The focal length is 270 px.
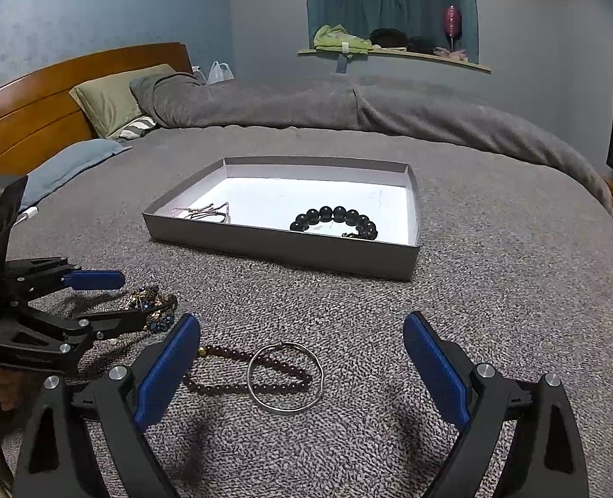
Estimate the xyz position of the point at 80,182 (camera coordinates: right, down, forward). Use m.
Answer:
(-0.663, -0.195, 0.561)

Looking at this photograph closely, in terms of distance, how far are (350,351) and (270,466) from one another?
0.286 feet

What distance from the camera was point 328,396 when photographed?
136 millimetres

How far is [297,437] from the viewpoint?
11.4 cm

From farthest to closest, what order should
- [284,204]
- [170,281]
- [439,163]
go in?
[439,163] → [284,204] → [170,281]

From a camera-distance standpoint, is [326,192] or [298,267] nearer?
[298,267]

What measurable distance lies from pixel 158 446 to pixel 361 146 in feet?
1.926

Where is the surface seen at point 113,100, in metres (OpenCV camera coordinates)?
(-0.929, -0.718, 0.892)

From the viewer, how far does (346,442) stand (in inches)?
4.36

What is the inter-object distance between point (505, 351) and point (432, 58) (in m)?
2.297

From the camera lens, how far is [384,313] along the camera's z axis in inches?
7.21

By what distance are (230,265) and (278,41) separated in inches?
96.85

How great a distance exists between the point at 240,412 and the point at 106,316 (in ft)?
0.351

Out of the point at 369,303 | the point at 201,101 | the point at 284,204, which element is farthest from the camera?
the point at 201,101

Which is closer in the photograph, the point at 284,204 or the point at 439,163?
the point at 284,204

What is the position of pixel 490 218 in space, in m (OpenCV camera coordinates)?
(0.231, -0.037, 0.277)

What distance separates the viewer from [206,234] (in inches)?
9.73

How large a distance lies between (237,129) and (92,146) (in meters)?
0.579

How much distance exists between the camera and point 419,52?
167.5 centimetres

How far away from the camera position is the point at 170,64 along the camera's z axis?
1328mm

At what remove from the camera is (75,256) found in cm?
26.5

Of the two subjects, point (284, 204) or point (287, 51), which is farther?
point (287, 51)

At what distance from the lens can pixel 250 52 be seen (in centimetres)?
196.2
